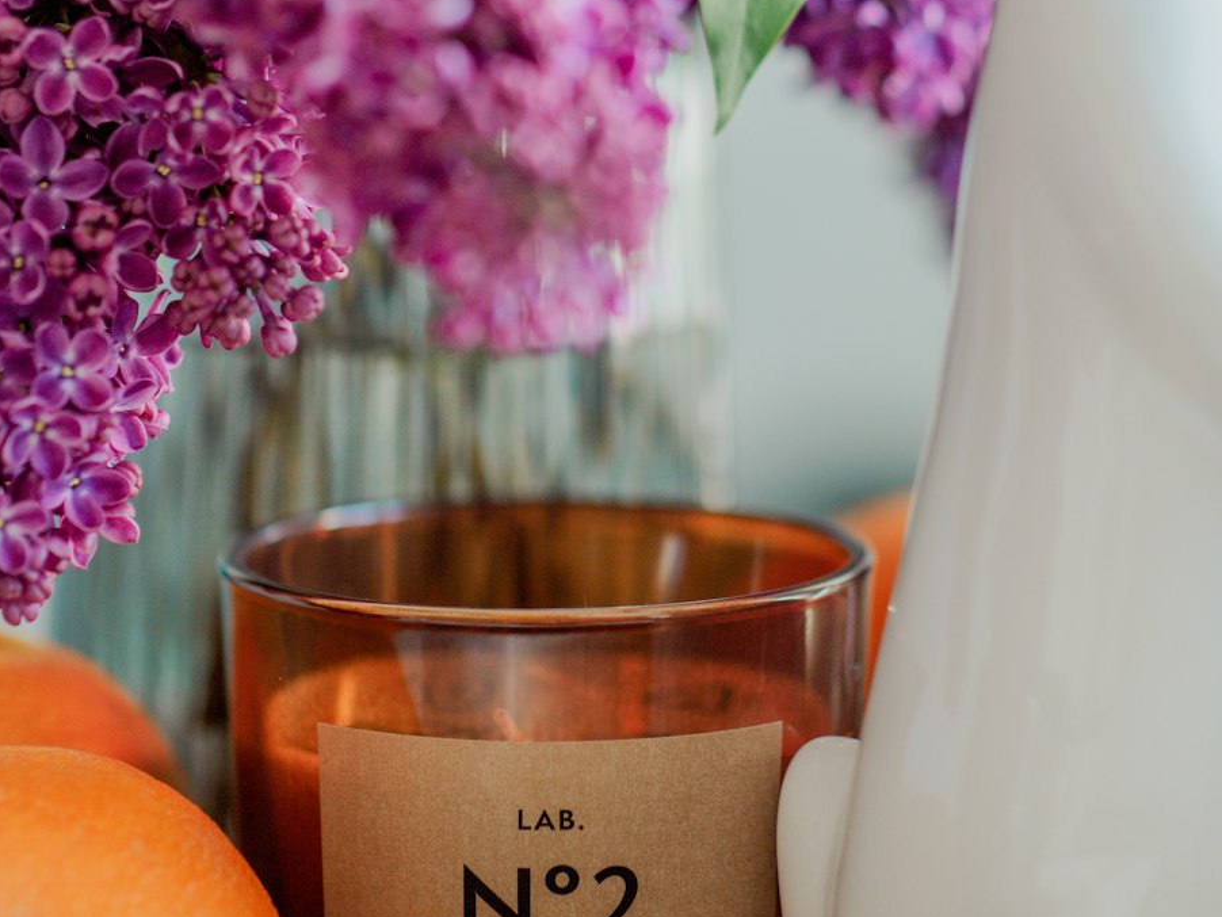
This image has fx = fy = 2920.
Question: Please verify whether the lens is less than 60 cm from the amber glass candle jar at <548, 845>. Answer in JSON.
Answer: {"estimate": true}

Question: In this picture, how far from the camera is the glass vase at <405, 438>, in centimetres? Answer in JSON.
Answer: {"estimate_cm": 53.4}

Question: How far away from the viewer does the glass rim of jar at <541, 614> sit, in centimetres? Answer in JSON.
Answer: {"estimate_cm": 37.5}

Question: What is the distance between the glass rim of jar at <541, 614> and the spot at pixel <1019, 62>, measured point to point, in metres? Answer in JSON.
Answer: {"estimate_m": 0.094}

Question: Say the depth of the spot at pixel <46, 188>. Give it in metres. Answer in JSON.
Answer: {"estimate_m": 0.343}

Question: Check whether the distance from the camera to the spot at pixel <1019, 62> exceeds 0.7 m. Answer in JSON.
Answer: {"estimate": false}

